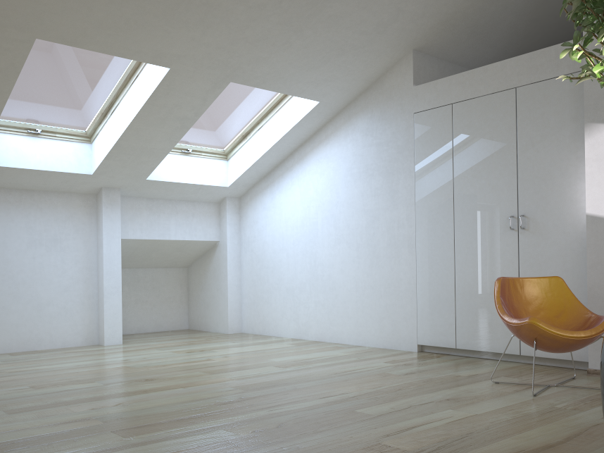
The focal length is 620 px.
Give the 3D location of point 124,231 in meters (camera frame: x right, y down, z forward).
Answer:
(-2.01, 0.06, 7.26)

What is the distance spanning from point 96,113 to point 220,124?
4.38ft

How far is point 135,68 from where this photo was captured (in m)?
5.85

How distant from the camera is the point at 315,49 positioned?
561 cm

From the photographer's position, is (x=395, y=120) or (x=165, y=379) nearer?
(x=165, y=379)

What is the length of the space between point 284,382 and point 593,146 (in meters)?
2.77

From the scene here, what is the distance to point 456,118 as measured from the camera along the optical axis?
5.52 metres

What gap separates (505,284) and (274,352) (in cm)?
254

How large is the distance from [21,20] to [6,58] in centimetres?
42

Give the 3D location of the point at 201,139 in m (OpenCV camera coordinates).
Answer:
(-1.14, -0.99, 7.30)

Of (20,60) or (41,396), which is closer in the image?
(41,396)

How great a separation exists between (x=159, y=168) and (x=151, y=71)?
1.68 meters

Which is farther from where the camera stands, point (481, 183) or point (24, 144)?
point (24, 144)

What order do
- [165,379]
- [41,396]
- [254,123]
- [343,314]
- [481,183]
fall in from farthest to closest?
1. [254,123]
2. [343,314]
3. [481,183]
4. [165,379]
5. [41,396]

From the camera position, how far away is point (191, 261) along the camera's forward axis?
8.45 meters

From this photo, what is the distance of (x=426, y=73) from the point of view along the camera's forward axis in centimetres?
606

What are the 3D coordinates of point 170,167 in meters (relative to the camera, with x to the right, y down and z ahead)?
(-1.49, -0.66, 7.23)

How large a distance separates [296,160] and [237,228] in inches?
52.7

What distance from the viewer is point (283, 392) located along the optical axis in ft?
13.1

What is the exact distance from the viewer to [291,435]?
2938mm

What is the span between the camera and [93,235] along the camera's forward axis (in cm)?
703

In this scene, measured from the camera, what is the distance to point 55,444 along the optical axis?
9.59ft

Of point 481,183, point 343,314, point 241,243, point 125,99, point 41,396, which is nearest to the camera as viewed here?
point 41,396
